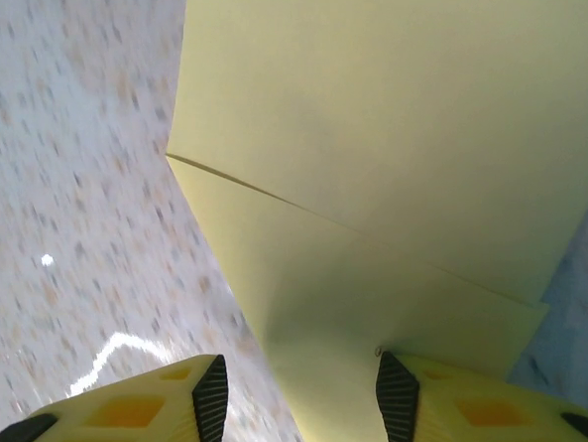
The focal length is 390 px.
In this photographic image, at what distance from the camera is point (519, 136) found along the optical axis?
73 mm

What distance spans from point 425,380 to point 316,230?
0.130 ft

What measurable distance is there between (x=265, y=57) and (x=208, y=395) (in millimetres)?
75

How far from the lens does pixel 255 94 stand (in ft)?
0.301

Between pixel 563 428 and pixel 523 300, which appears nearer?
pixel 563 428

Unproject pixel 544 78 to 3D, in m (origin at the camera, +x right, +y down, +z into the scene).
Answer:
(0.046, -0.026, 0.070)

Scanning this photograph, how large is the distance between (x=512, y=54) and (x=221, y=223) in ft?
0.242

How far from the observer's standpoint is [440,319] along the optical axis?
8.5 cm

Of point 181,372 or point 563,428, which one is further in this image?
point 181,372

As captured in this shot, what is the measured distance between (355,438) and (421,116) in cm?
8.0

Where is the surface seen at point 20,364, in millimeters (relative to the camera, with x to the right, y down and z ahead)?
(-104, 55, 147)

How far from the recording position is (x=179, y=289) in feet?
0.365

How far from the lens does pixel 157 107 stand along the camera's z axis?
103mm

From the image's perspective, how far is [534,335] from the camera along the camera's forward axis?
7.9 centimetres

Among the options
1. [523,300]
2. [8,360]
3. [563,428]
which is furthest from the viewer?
[8,360]

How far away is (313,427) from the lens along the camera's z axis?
102 mm

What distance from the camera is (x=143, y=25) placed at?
100mm

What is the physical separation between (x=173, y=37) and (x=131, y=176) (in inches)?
1.53

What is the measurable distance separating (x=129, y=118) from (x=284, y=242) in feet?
0.181

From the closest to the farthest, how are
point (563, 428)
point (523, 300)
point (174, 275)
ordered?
point (563, 428), point (523, 300), point (174, 275)

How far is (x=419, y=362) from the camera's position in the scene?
0.270ft

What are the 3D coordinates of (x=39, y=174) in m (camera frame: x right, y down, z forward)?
(-0.081, -0.015, 0.124)

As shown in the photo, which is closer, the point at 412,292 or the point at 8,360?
the point at 412,292
